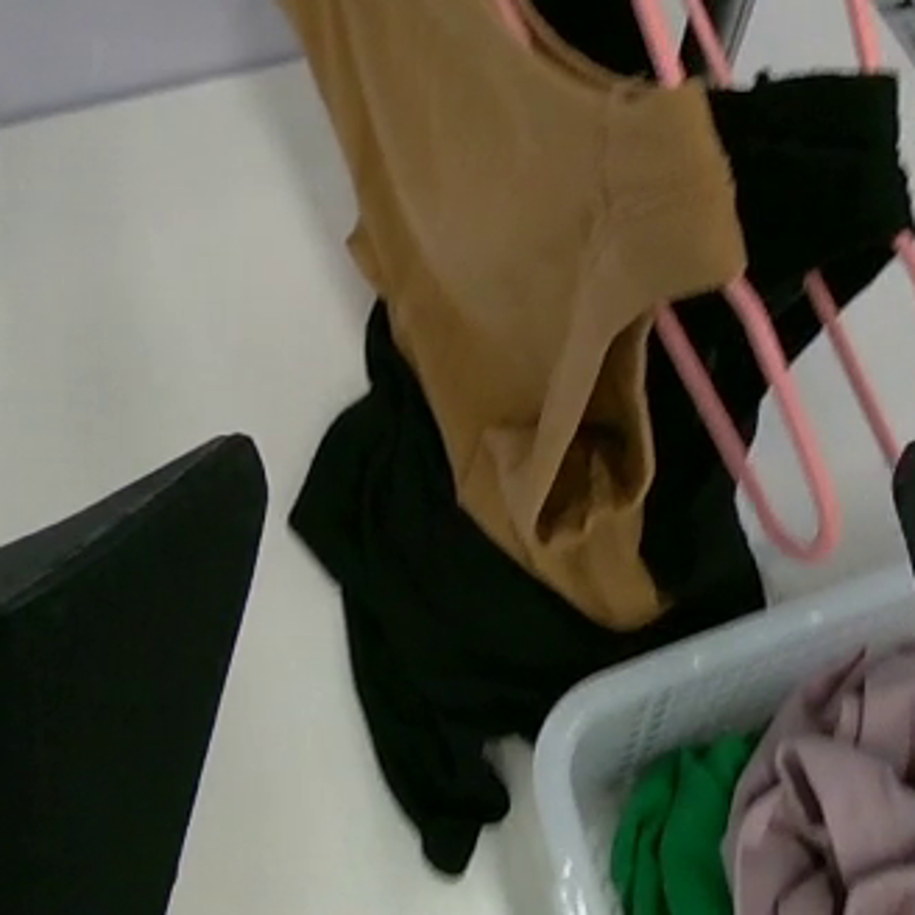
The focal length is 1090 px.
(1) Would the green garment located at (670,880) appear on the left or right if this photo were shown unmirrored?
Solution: Right.
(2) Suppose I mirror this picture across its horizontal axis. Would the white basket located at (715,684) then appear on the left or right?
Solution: Right.
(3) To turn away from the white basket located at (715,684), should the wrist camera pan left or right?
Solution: Left.
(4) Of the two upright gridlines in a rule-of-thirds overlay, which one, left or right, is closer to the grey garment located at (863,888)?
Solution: Right.
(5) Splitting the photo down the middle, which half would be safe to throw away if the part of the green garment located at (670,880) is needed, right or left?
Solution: Left.
